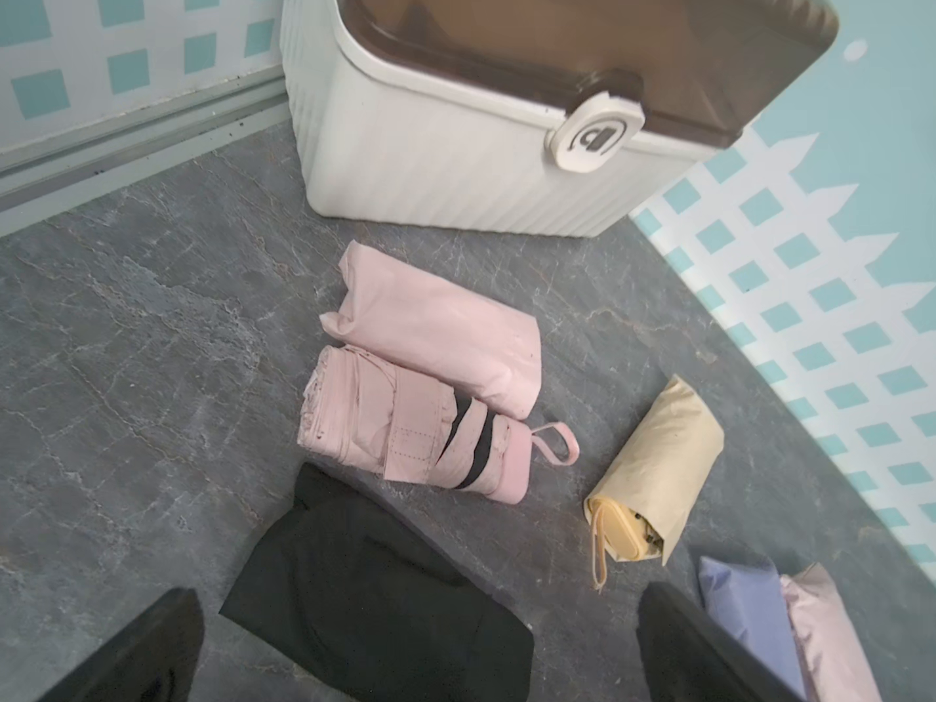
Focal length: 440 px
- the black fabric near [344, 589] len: 16.8 cm
